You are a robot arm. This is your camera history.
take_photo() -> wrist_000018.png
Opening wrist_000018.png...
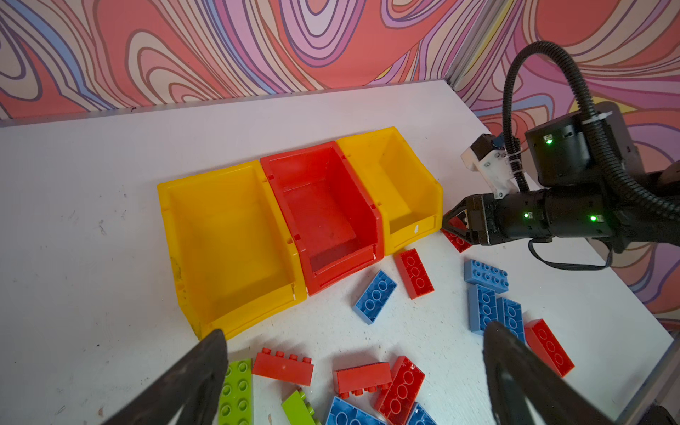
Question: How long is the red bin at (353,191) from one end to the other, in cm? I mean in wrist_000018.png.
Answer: 18.2 centimetres

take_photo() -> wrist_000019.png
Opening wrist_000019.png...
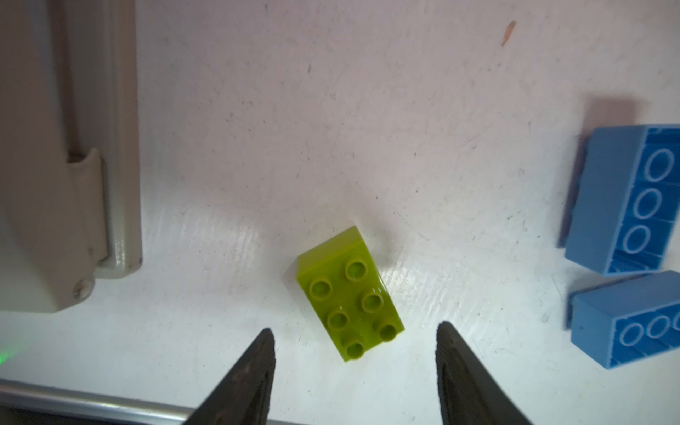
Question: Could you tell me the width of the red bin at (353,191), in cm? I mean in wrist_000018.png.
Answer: 12.1 centimetres

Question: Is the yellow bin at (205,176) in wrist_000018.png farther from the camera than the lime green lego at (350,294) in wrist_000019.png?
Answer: yep

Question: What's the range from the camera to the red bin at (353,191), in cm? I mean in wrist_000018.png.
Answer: 35.2 centimetres

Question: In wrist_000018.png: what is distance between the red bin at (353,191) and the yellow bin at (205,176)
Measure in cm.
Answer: 19.6 centimetres

